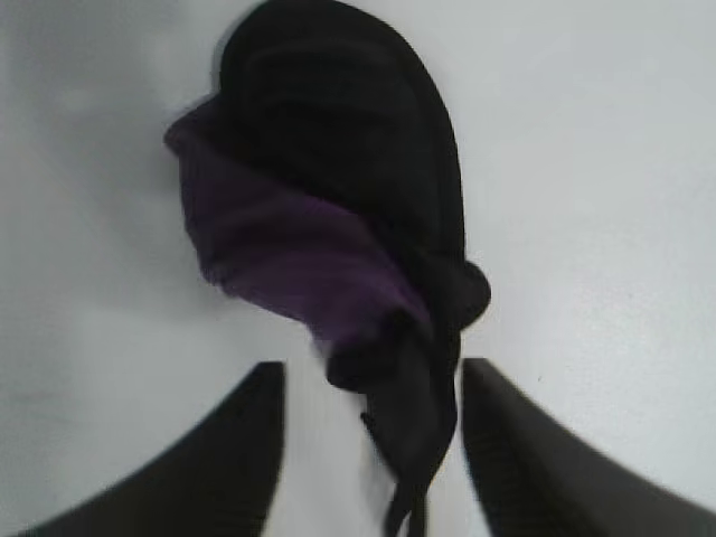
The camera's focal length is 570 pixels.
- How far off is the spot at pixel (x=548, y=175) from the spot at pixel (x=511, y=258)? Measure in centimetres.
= 3.4
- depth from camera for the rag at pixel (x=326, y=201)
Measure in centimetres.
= 21.3
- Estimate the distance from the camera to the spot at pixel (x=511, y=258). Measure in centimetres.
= 21.9
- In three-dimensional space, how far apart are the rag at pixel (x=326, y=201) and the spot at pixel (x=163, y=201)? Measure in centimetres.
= 6.2
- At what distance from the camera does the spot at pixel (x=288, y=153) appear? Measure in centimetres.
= 21.2
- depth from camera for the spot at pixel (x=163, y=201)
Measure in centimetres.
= 21.9
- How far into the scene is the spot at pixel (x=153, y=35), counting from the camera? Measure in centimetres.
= 21.4
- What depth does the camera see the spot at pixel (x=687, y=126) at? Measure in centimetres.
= 21.4
